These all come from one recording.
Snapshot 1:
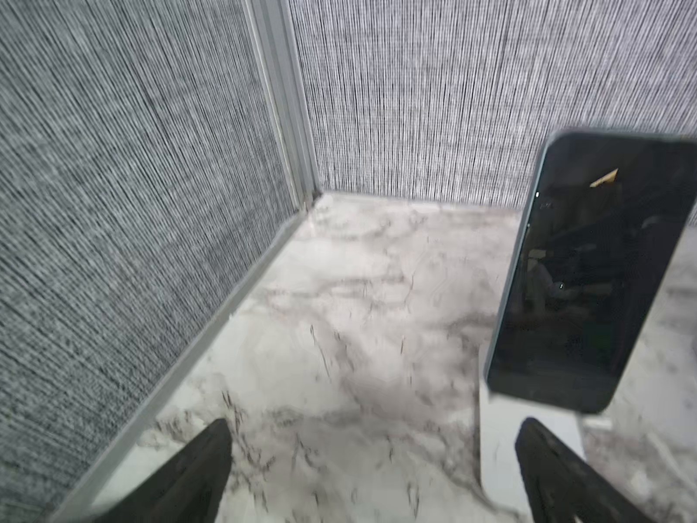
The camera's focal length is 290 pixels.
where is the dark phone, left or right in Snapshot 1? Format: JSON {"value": "right"}
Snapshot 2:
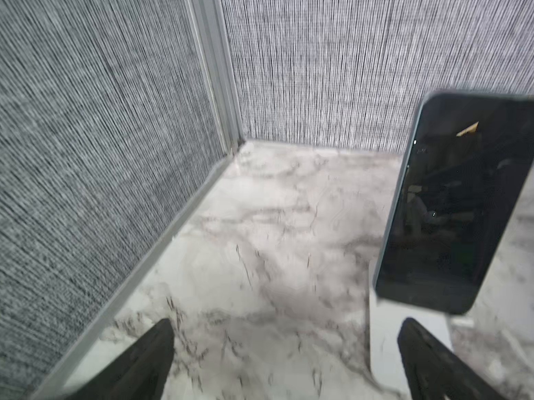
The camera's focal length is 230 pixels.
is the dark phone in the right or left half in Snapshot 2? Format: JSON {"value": "right"}
